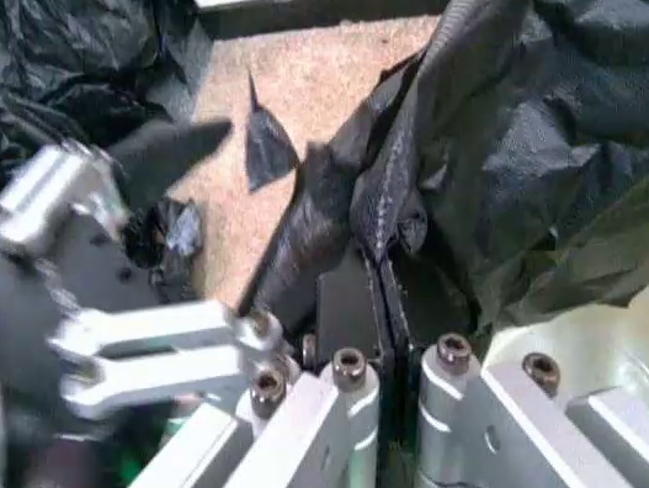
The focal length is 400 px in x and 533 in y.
Prompt: how far is it point (6, 393) to point (612, 93)
(1) 17.9 cm
(2) 11.8 cm
Response: (1) 17.9 cm

Prompt: How far would I have to move to get from point (67, 131) to point (568, 138) in a straight line?
(1) 133.5 cm
(2) 68.6 cm
Response: (2) 68.6 cm

Prompt: Tell me if point (240, 218) is beyond 100 cm from the camera.
(1) No
(2) Yes
Response: (1) No

Prompt: Measure how far point (429, 138) and point (240, 218) are from each other.
(1) 11.1 cm
(2) 50.2 cm
(3) 23.7 cm
Response: (2) 50.2 cm

